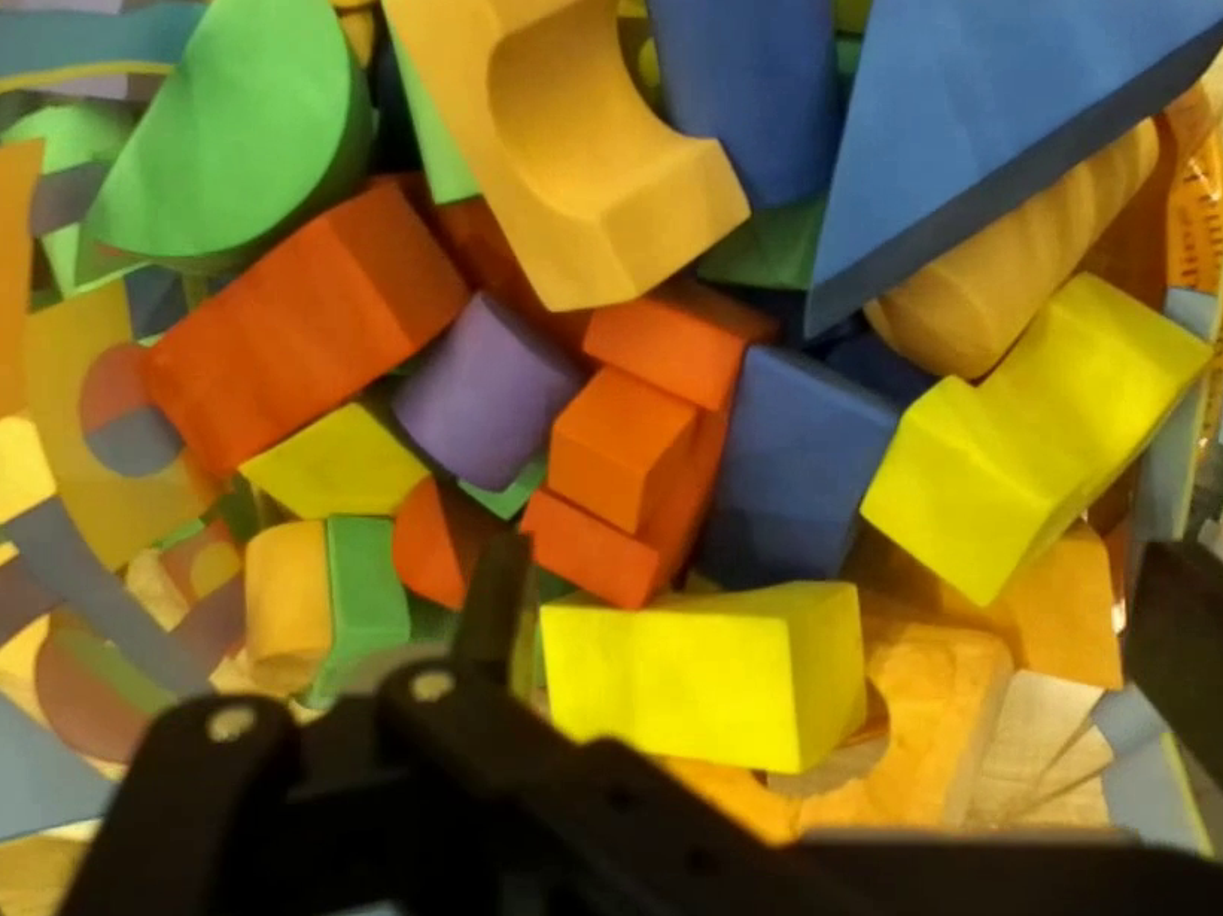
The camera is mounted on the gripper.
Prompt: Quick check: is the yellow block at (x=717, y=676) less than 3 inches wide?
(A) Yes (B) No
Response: A

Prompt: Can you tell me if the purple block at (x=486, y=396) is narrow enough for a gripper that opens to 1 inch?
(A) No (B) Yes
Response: A

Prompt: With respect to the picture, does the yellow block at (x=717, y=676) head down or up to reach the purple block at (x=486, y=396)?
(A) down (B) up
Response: B

